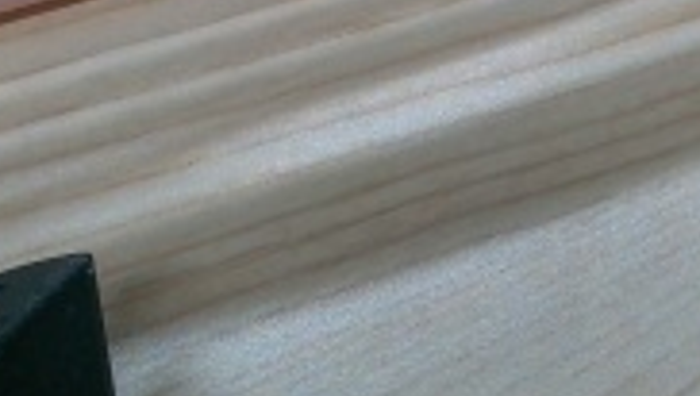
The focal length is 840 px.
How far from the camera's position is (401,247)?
10.6 cm

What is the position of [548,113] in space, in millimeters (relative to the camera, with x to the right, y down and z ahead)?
(27, -12, 114)

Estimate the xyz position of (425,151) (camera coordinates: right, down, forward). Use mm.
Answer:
(10, -6, 113)

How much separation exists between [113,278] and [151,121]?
2.3 cm

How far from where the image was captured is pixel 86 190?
115 mm

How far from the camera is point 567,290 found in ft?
0.331

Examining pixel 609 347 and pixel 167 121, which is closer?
pixel 609 347

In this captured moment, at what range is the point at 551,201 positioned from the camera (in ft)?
0.351

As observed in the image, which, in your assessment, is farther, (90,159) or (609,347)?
(90,159)

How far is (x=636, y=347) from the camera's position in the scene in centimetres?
9.6

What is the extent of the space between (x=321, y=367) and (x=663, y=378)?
4.1 cm

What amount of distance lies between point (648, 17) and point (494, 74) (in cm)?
2.5

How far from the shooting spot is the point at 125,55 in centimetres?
12.5

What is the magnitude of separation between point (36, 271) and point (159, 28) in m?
0.054

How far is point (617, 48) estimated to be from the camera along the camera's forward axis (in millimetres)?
118

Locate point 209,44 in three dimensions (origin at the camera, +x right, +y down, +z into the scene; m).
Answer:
(-0.019, -0.022, 0.125)

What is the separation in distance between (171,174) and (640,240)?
0.203 ft

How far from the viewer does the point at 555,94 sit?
0.115 metres

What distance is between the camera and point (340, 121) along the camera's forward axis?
116 millimetres

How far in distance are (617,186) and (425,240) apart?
0.086 feet
